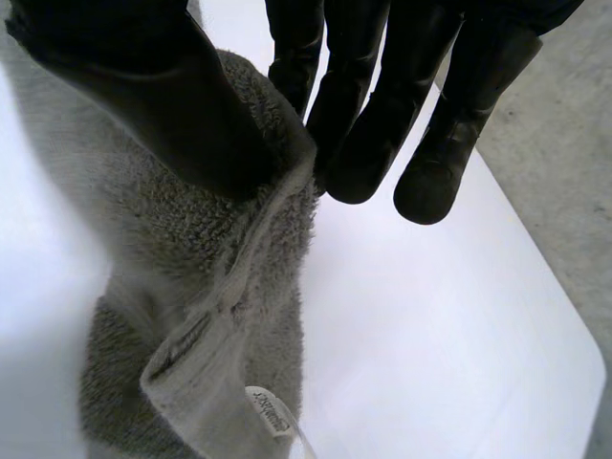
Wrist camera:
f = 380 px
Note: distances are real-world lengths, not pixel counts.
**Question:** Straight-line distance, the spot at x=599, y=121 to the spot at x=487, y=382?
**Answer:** It comes to 42.8 cm.

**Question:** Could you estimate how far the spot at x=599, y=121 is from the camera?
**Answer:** That's 55.2 cm.

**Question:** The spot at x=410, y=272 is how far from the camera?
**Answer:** About 40.4 cm from the camera.

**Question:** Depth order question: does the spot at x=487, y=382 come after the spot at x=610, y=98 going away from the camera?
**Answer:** No.

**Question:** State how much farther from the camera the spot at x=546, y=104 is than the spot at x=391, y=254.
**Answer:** 19.4 cm.

